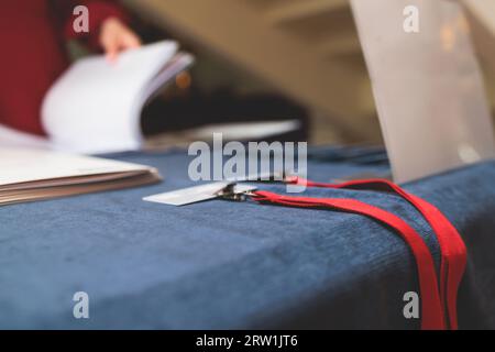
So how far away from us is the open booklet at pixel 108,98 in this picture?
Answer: The depth is 114.5 centimetres.
